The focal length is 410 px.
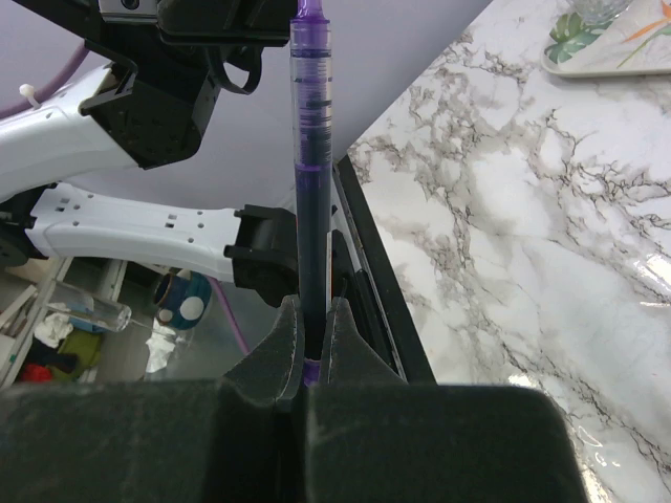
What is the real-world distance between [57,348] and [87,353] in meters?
0.12

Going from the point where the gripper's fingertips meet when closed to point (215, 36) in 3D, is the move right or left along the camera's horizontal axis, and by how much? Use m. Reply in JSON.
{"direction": "left", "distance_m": 0.039}

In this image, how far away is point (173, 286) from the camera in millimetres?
708

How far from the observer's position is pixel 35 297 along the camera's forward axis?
6.613 ft

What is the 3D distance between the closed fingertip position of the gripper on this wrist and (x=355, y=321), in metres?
0.31

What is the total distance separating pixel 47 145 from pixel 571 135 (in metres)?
0.42

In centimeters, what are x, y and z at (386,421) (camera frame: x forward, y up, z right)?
(3.2, -1.3, 0.4)

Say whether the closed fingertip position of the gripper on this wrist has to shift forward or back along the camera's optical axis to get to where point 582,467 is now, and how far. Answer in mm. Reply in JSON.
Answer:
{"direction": "forward", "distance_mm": 102}

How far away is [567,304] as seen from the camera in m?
0.30

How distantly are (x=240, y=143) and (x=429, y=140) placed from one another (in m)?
0.31

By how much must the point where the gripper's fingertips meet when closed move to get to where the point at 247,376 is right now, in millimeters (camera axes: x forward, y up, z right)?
(-70, -4, -11)

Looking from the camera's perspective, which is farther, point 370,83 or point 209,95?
point 370,83

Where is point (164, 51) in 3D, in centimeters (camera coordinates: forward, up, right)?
(24.6, 12.2, -10.5)

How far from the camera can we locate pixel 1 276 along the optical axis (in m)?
2.04

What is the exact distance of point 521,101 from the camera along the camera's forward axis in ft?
1.39

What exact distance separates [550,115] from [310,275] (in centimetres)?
36.8

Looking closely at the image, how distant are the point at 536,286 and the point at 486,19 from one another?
0.40m

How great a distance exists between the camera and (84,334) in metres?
1.90

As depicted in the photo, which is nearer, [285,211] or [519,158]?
[519,158]

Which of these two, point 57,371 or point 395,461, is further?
point 57,371

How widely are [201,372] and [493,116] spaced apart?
1.867 ft

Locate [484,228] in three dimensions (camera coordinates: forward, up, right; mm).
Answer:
(387, 23, 138)

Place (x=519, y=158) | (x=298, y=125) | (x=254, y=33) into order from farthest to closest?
(x=519, y=158), (x=254, y=33), (x=298, y=125)

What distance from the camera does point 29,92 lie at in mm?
306

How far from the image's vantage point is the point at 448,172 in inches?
18.06

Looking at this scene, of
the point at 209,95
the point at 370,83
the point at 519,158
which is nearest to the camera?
the point at 209,95

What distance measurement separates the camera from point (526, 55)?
45.0 centimetres
